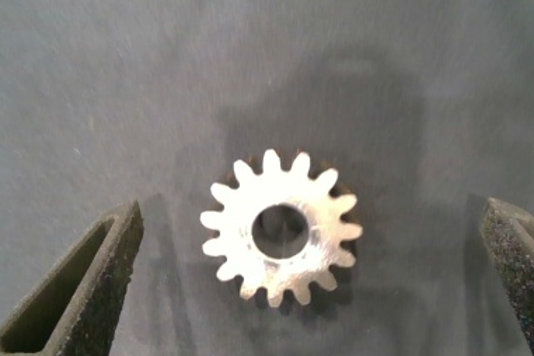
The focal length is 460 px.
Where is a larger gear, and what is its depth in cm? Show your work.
Position in the image: (281, 187)
Opposite edges: (274, 150), (286, 289)
Span in the image = √((286 − 274)² + (289 − 150)²) = 140 px
Real span ≈ 4.1 cm
Distance = focal length × real span ÷ span in the image = 460 × 4.1 ÷ 140 = 13.5 cm
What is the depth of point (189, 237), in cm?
14.6
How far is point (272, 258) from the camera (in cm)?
13.8
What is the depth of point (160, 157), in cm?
14.1
